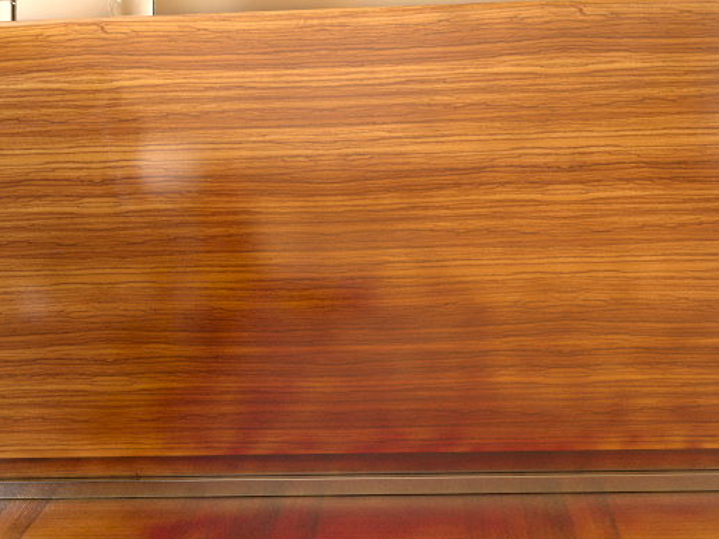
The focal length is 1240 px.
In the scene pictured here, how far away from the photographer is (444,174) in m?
2.19

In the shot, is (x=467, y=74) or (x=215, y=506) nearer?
(x=467, y=74)

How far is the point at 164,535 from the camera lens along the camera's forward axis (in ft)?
7.14

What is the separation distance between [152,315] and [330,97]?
517 mm

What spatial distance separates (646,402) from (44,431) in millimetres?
1114

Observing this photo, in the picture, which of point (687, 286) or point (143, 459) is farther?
point (143, 459)

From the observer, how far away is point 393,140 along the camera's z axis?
7.15 feet

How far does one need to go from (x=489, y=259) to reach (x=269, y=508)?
23.9 inches

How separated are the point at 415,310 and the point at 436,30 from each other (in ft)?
1.64

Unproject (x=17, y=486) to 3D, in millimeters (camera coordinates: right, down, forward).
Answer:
(-650, 413, 2359)

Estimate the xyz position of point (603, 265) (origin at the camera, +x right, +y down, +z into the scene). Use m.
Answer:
(0.43, -0.01, 2.20)

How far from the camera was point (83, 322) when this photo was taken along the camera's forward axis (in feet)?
7.47

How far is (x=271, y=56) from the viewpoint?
7.09 ft

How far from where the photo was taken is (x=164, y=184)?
2.22 m

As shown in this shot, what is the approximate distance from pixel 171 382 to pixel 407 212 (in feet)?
1.77

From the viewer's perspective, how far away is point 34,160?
2222mm

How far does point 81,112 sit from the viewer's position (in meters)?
2.20

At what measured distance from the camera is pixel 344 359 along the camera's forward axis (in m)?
2.26

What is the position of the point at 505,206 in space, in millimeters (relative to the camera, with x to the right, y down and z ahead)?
(258, -112, 2193)

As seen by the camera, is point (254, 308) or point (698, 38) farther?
point (254, 308)

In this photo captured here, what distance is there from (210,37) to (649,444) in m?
1.08
